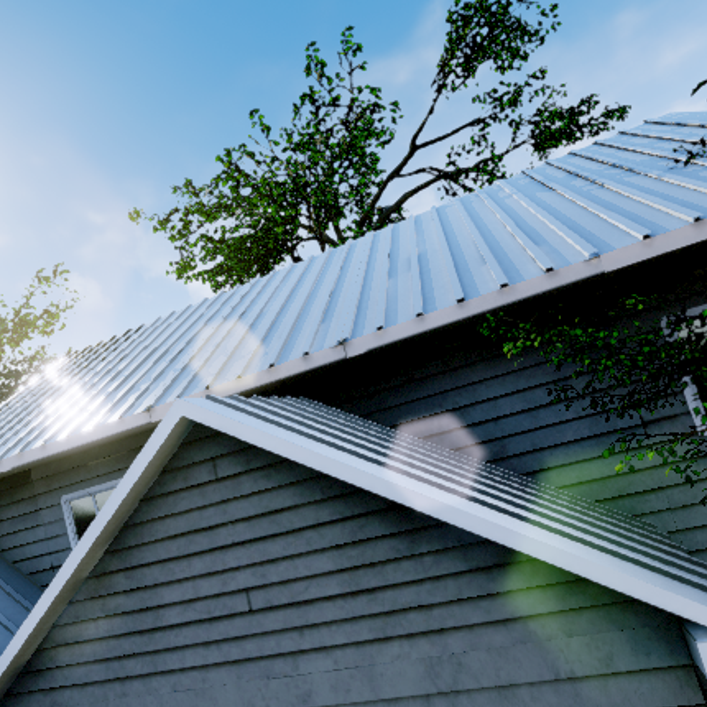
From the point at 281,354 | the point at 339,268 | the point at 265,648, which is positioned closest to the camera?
the point at 265,648

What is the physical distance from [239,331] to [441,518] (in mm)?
6439

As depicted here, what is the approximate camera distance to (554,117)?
3205 centimetres

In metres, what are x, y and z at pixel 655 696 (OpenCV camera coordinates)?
(1.96, 2.24, 3.39)

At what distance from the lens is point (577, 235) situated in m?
6.67

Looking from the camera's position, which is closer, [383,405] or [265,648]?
[265,648]

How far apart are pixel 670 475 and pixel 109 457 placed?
776 centimetres

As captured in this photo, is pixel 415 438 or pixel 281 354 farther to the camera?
pixel 281 354

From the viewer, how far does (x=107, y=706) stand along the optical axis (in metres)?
4.39

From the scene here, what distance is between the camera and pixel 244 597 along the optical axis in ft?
13.7

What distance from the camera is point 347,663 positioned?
3905 millimetres

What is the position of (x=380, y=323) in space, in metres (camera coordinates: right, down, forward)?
(0.31, -0.35, 6.60)

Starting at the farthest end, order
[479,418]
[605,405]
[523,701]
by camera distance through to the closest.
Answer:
[479,418] → [605,405] → [523,701]

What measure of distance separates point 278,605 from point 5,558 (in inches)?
280

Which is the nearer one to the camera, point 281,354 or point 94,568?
point 94,568

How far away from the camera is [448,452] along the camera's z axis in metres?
6.30

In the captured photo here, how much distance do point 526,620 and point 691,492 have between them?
11.7 ft

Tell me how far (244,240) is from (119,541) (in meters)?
24.1

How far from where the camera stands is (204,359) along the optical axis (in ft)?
27.2

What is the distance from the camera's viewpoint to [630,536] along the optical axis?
4486mm

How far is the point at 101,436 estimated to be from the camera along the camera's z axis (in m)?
7.44

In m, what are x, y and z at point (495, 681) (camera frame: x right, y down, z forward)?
(1.00, 2.33, 3.62)

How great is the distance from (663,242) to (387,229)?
6.75 metres
